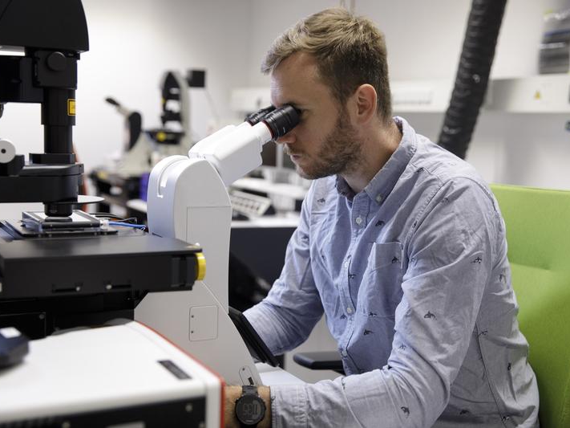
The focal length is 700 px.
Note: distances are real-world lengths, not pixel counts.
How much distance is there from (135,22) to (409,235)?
189 inches

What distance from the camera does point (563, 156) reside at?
9.58 feet

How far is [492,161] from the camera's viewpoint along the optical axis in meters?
3.29

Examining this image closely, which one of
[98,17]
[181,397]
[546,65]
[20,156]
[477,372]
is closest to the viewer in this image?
[181,397]

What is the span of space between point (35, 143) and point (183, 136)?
336cm

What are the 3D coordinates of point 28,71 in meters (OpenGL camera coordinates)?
(-0.36, 0.20, -0.98)

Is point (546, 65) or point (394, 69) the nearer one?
point (546, 65)

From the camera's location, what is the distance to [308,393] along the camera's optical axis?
3.47 feet

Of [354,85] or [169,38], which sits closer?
[354,85]

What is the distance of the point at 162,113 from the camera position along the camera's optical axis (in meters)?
4.53

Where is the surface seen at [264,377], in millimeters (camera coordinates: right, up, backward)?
(-36, -293, -1247)

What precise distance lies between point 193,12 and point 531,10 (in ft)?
11.0

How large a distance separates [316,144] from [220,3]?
4.86 metres

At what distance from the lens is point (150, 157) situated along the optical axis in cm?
437

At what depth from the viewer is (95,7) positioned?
5.35m

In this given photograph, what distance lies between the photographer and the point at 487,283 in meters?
1.23

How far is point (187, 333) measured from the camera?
1.02 metres

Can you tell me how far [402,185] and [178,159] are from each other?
426 mm

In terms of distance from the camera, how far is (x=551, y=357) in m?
1.31

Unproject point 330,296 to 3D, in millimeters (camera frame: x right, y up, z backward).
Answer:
(96, -174, -1467)

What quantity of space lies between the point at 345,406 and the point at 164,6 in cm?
511

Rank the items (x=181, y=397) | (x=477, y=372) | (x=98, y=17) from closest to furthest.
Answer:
(x=181, y=397) < (x=477, y=372) < (x=98, y=17)

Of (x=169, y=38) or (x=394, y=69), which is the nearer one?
(x=394, y=69)
